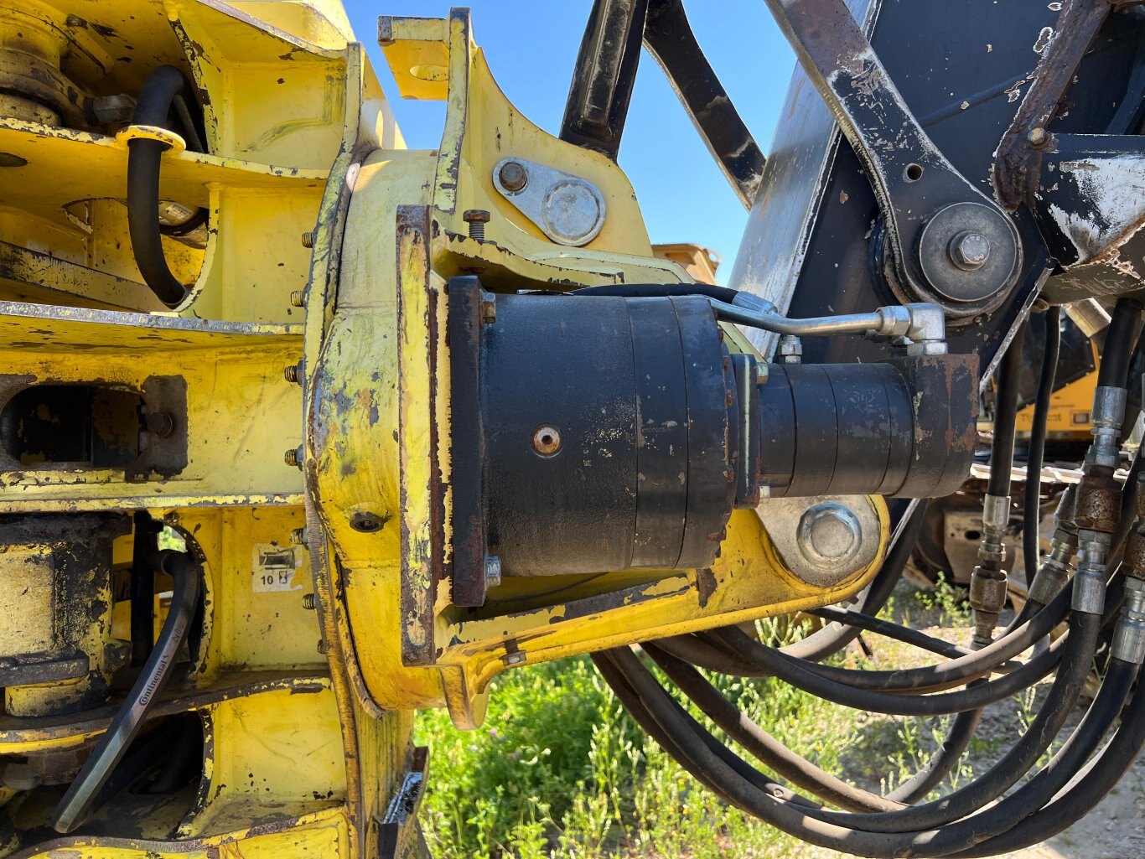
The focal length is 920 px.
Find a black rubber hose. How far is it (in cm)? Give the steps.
Position in the image: (898, 677)
Opposite edges: (690, 659), (1064, 615)
Span in pixels = √((1064 − 690)² + (659 − 615)²) = 377 px
Actual span ≈ 36.3 cm
Distance = focal length × actual span ÷ span in pixels = 920 × 36.3 ÷ 377 = 88.6 cm
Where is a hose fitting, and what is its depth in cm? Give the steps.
Position in the image: (1090, 571)
Opposite edges: (1087, 613), (1094, 531)
Span in pixels = √((1094 − 1087)² + (613 − 531)²) = 82 px
Actual span ≈ 7.3 cm
Distance = focal length × actual span ÷ span in pixels = 920 × 7.3 ÷ 82 = 81.9 cm
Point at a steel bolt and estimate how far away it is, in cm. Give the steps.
Position in the image: (829, 535)
Opposite edges: (823, 568), (834, 502)
Span in pixels = √((834 − 823)² + (568 − 502)²) = 67 px
Actual span ≈ 5.6 cm
Distance = focal length × actual span ÷ span in pixels = 920 × 5.6 ÷ 67 = 76.9 cm
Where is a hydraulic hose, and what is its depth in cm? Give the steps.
Position in the image: (137, 696)
Opposite edges: (68, 831), (196, 564)
Span in pixels = √((196 − 68)² + (831 − 564)²) = 296 px
Actual span ≈ 24.6 cm
Distance = focal length × actual span ÷ span in pixels = 920 × 24.6 ÷ 296 = 76.5 cm
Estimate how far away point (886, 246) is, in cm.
79.4
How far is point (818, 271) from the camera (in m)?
0.829
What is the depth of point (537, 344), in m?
0.606
